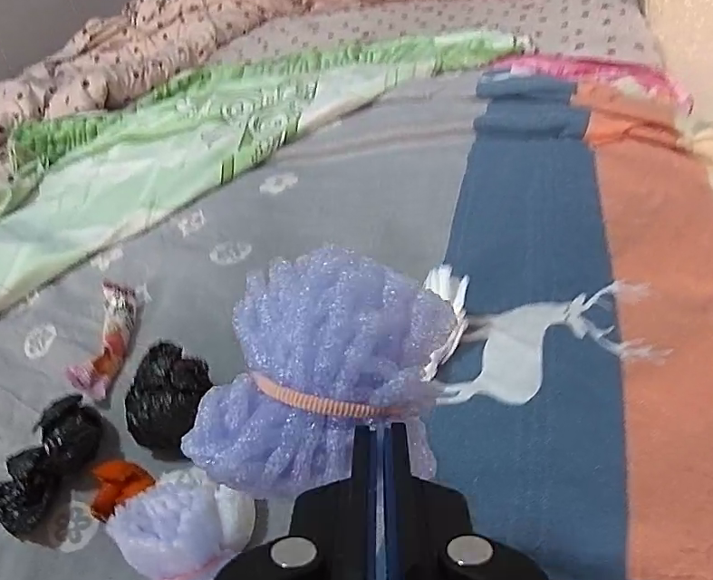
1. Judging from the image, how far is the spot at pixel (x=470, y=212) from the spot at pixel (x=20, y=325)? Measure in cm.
51.0 cm
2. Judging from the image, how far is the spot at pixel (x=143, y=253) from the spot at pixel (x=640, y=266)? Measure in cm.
51.4 cm
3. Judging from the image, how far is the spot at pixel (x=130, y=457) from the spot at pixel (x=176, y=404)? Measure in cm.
7.1 cm
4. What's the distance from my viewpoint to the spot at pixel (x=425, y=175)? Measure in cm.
56.8 cm
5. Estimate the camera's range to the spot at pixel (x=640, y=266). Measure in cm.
37.5 cm
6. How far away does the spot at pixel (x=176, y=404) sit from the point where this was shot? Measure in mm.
364 mm
